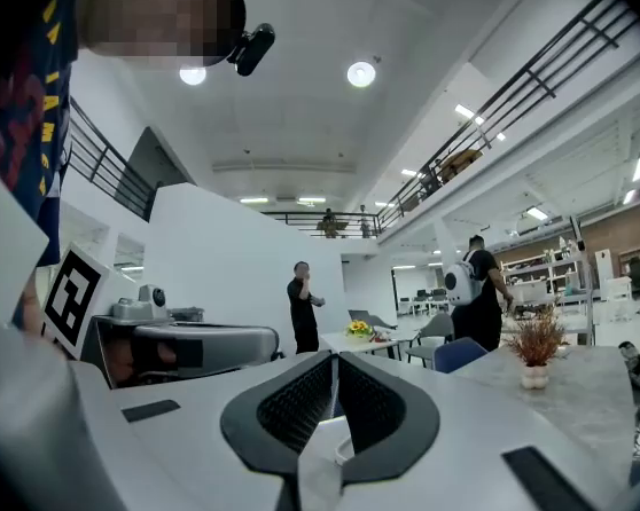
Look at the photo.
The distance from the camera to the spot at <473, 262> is four feet.
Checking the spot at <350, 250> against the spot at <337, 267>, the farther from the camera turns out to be the spot at <350, 250>.
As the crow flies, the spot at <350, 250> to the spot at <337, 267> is six feet.
